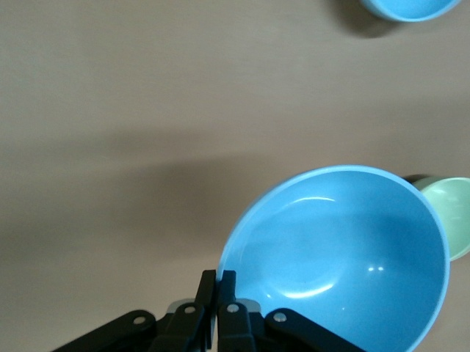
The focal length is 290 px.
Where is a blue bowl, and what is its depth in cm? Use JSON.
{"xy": [341, 246], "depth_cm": 17.7}
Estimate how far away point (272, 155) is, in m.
0.388
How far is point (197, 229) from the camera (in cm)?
41.1
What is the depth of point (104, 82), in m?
0.336
